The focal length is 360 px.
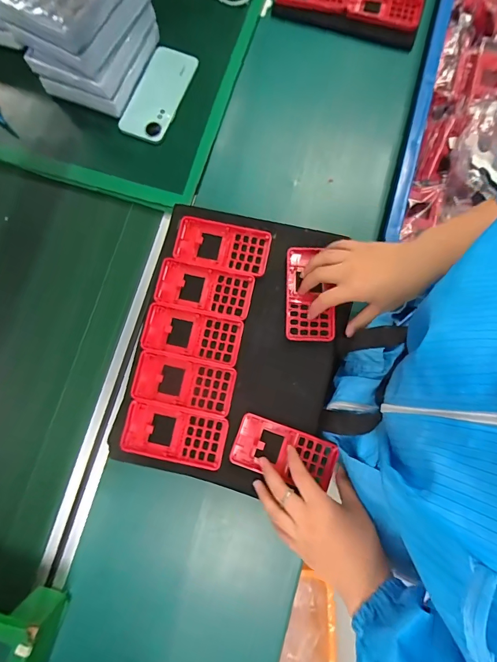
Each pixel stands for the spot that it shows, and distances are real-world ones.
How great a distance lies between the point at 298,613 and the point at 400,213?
2.915 feet

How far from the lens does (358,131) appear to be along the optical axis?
813mm

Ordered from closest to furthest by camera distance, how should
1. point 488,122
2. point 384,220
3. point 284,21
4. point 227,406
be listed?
point 227,406
point 488,122
point 284,21
point 384,220

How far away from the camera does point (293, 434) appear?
44.4 cm

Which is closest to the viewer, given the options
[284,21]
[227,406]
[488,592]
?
[488,592]

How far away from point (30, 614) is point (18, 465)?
0.736 ft

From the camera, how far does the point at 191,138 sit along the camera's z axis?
2.286ft

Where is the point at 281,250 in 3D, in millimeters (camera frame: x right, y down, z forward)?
(45, -109, 491)

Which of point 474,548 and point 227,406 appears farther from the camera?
point 227,406

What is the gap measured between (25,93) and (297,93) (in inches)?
19.53

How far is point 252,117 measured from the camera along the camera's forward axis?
768 mm

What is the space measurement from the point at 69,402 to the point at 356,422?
1.318 ft

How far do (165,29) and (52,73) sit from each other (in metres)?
0.22

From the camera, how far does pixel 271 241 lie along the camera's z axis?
1.590ft

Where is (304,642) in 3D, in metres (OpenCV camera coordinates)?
(0.125, 0.700, 0.808)

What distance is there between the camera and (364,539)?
0.36m

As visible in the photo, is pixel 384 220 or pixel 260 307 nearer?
pixel 260 307

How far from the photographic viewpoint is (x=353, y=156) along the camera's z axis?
2.827 ft

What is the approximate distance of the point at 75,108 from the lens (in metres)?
0.58

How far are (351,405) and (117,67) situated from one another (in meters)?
0.58

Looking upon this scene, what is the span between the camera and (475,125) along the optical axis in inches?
21.59

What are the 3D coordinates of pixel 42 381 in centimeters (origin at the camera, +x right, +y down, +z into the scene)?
(-37.4, 9.2, 65.4)

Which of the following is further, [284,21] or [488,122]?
[284,21]
